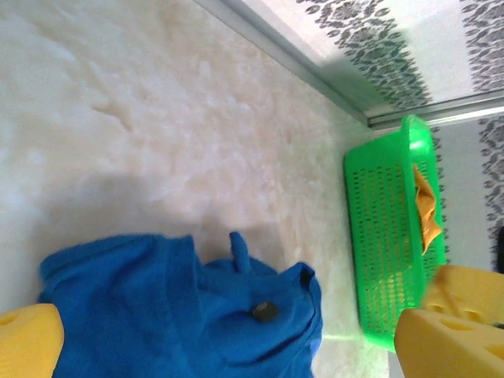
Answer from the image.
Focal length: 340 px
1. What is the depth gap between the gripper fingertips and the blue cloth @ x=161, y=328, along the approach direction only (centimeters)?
4.7 centimeters
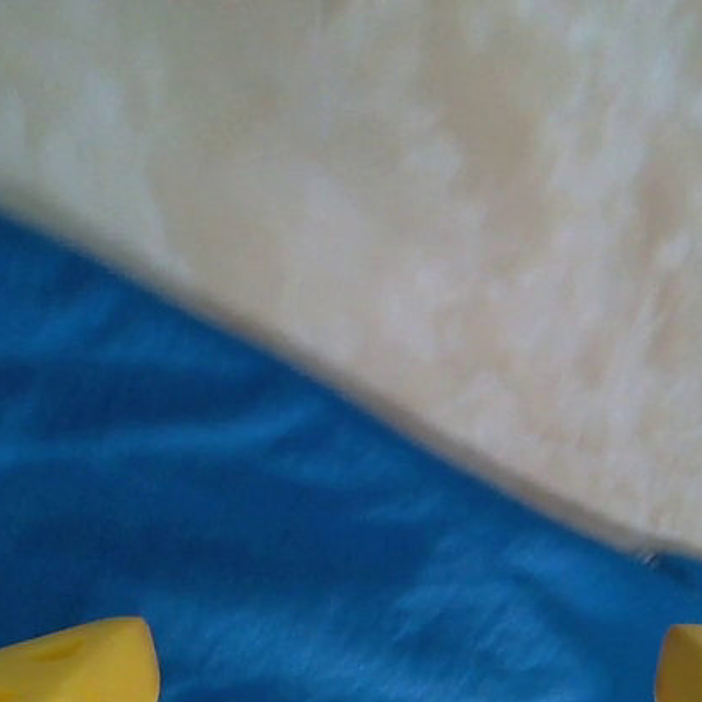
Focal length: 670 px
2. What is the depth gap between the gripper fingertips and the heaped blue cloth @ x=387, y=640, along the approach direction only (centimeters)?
7.9 centimeters
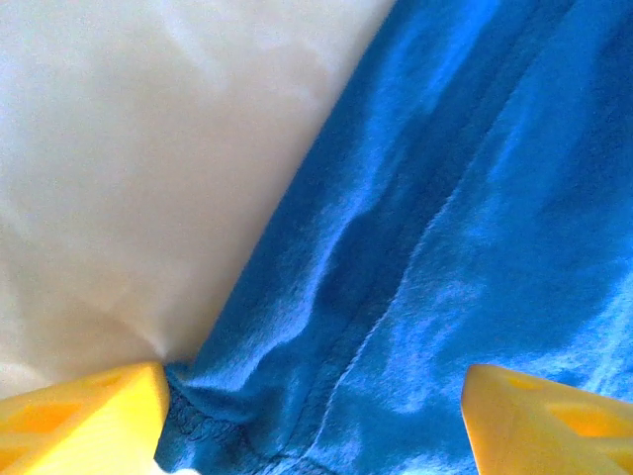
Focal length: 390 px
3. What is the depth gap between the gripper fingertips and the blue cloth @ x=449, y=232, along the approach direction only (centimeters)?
2.2 centimeters
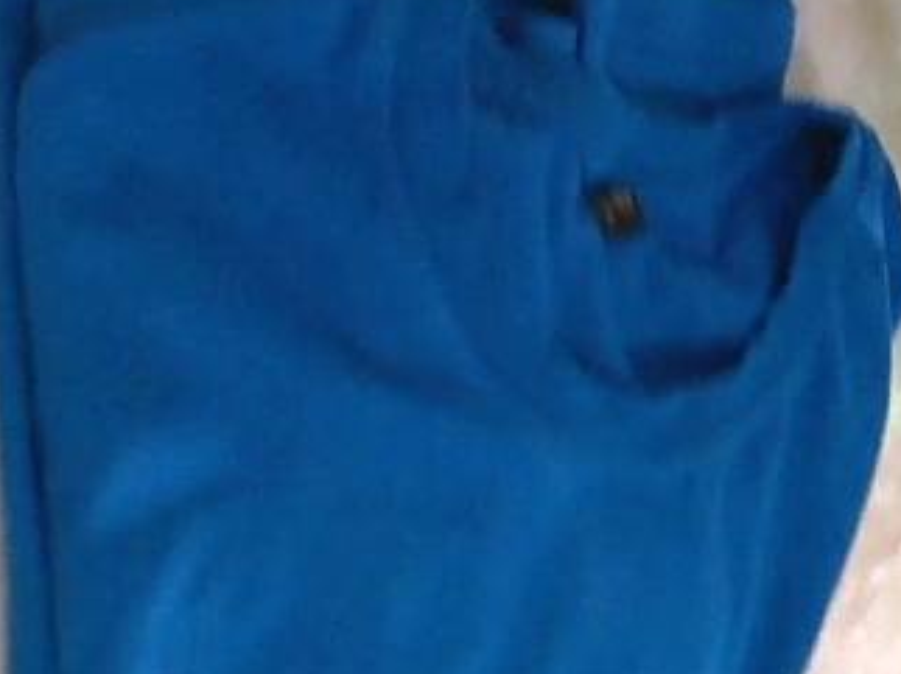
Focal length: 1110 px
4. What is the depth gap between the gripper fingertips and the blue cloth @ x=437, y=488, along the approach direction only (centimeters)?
10.6 centimeters
